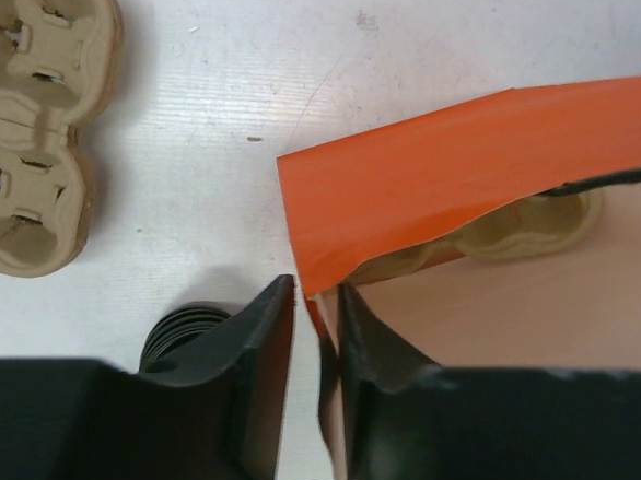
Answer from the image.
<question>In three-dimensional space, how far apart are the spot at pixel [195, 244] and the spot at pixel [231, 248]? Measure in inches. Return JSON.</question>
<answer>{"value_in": 1.2}</answer>
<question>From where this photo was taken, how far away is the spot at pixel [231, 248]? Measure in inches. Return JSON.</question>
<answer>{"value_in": 14.8}</answer>
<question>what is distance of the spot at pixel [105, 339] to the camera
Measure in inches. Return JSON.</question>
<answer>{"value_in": 15.1}</answer>
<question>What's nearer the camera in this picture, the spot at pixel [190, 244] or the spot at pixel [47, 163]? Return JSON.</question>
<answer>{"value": "spot at pixel [47, 163]"}</answer>
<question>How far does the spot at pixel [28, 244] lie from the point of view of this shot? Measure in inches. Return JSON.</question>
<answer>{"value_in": 12.5}</answer>
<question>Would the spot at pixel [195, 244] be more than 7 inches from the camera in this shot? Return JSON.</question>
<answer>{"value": true}</answer>
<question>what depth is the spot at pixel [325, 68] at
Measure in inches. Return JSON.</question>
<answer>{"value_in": 13.7}</answer>
